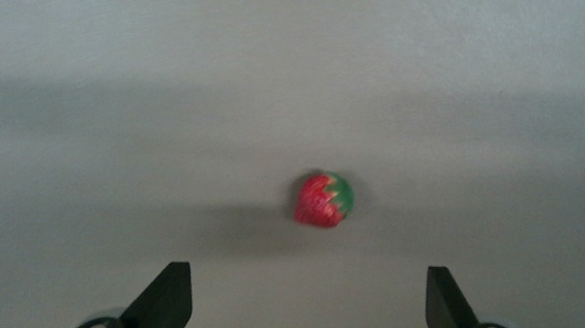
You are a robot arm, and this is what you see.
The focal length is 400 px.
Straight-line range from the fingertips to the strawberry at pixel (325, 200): 7.4cm.
